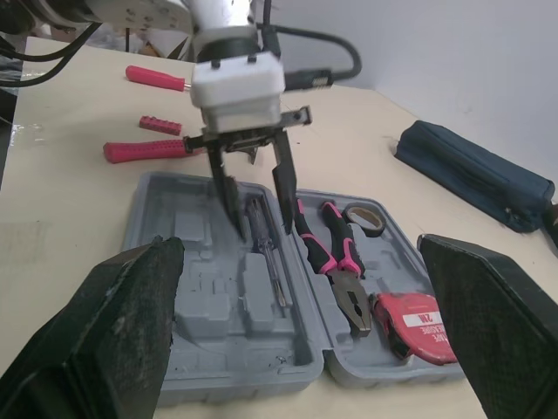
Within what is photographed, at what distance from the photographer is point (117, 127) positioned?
0.390 meters

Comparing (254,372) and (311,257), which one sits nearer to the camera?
(254,372)

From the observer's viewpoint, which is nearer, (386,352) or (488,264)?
(488,264)

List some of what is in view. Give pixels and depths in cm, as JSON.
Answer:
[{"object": "slim screwdriver", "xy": [268, 253], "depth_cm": 26.2}]

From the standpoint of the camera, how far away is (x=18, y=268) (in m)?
0.209

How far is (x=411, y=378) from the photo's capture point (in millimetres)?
207

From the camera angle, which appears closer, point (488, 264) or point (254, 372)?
point (488, 264)

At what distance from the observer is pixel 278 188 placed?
25.5 cm

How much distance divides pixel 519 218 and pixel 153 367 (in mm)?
558

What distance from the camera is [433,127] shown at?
568 mm

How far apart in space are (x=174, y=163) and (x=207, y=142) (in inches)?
4.77

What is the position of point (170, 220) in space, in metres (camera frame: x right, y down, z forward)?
(-0.084, 0.006, 0.267)

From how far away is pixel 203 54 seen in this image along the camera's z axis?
0.735 feet

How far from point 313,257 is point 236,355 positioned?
0.338ft

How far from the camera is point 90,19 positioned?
0.272m

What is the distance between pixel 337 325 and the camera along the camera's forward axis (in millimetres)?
217

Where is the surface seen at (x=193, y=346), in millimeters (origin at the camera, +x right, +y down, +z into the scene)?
(-47, 74, 188)

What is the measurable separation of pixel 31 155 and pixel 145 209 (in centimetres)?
13.4
